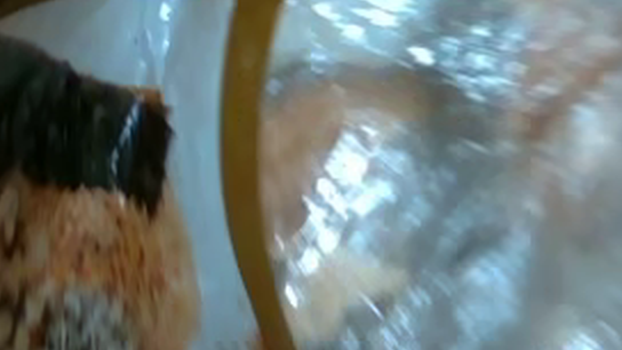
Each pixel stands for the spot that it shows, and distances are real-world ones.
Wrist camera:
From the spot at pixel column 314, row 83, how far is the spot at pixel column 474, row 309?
4.1 centimeters.
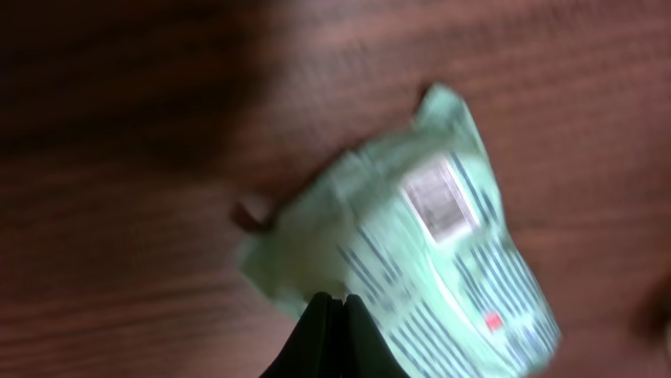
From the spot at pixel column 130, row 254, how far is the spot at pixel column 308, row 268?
5.6 centimeters.
